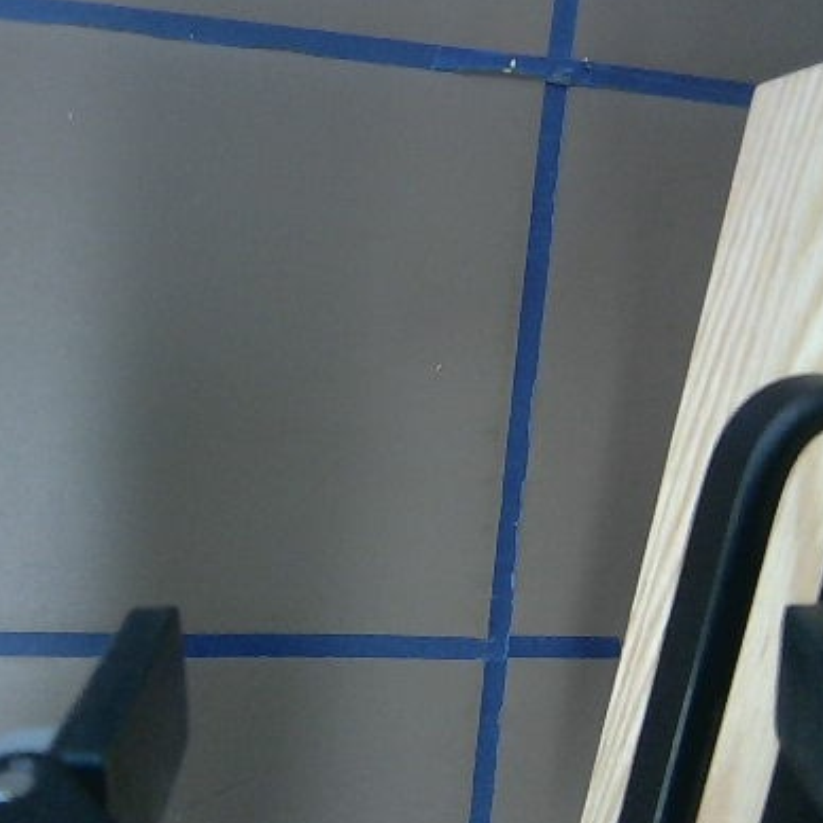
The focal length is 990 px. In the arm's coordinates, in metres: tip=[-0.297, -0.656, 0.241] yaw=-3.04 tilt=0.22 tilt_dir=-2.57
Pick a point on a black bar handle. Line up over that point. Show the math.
Black bar handle: pixel (730, 588)
Where the gripper would land: (333, 429)
Error right in the picture ≈ 0.031 m
Error up in the picture ≈ 0.012 m, after correcting for the viewing angle (in raw pixels, the point is below the landing spot)
Picture right, in the arm's axes = (cos(yaw), sin(yaw)) = (cos(-3.04), sin(-3.04)) = (-0.995, -0.101)
Picture up, in the arm's axes = (-sin(yaw), cos(yaw)) = (0.101, -0.995)
Move = error right × picture right + error up × picture up = 0.031 × (-0.995, -0.101) + 0.012 × (0.101, -0.995) = (-0.030, -0.015) m
Goal = tip + move = (-0.297, -0.656) + (-0.030, -0.015) = (-0.327, -0.671) m
Length of the move = √((-0.030)² + (-0.015)²) = 0.034 m
Lined up before moving (within 0.02 m)? 0.034 ≥ 0.02, so no
